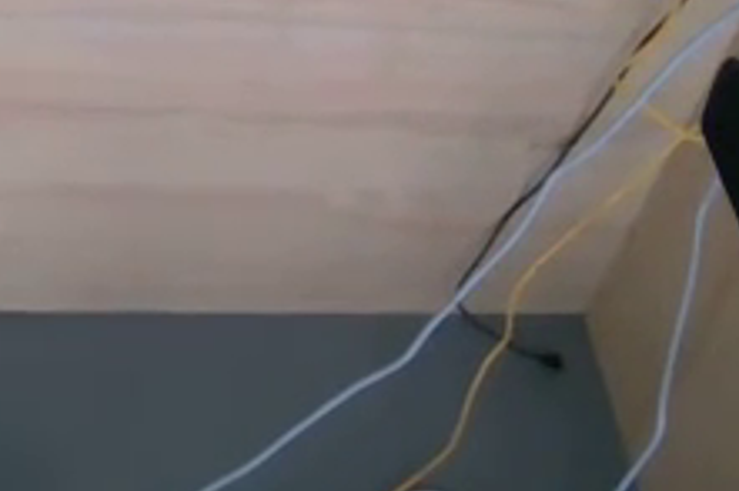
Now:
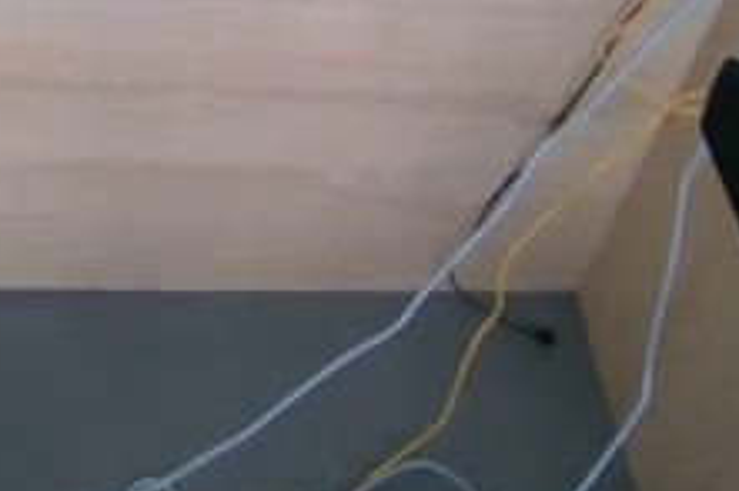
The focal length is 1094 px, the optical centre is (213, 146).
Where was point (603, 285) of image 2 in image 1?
[613, 308]
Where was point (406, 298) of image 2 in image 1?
[416, 324]
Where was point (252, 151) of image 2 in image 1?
[255, 176]
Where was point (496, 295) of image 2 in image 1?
[505, 320]
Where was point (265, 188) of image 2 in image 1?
[268, 212]
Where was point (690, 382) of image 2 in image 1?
[705, 415]
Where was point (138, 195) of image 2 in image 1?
[138, 219]
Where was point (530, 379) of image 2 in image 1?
[538, 405]
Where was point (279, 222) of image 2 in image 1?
[282, 245]
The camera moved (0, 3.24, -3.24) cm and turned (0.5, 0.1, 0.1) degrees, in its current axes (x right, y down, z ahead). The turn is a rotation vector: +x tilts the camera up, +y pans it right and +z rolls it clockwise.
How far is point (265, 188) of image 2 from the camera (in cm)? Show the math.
In image 1: (268, 212)
Lens distortion: small
With the camera's turn undone = (268, 212) rotated by (-0.5, -0.1, -0.1) degrees = (266, 221)
Parallax in y = 221 - 188 = 33 px
Pixels from centre = 221 - 146 = 75 px
Depth = (focal length · move down - pixels from centre · move ahead) / parallax = (1094 · 3.24 - 75 · (-3.24)) / 33 = (3544.56 - (-243)) / 33 = 3787.56 / 33 = 114.8 cm
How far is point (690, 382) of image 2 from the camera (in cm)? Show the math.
In image 1: (705, 415)
Lens distortion: small
With the camera's turn undone = (705, 415) rotated by (-0.5, -0.1, -0.1) degrees = (704, 424)
Parallax in y = 424 - 382 = 42 px
Pixels from centre = 424 - 146 = 278 px
Depth = (focal length · move down - pixels from centre · move ahead) / parallax = (1094 · 3.24 - 278 · (-3.24)) / 42 = (3544.56 - (-900.72)) / 42 = 4445.28 / 42 = 105.8 cm
